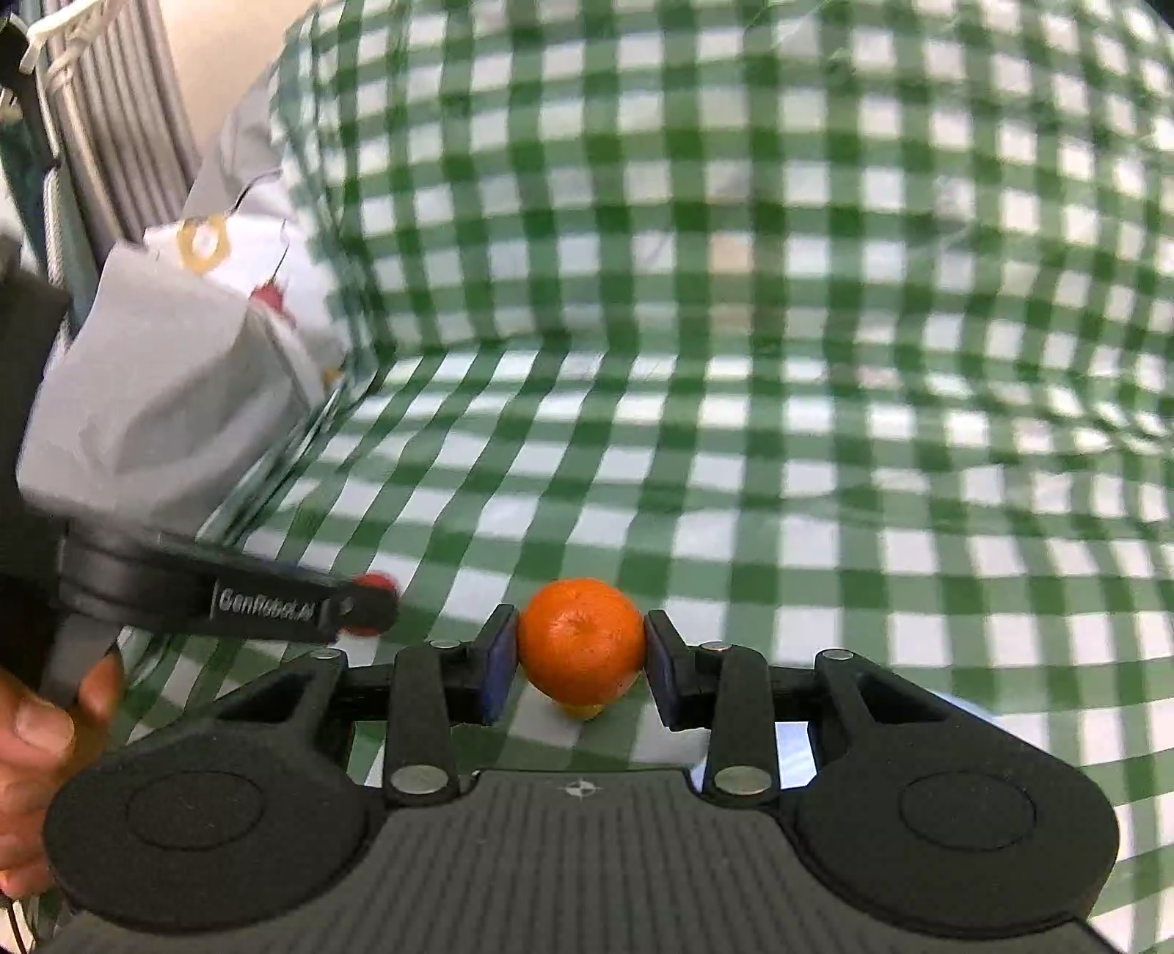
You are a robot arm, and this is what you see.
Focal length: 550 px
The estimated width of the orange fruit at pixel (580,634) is 3.2cm.
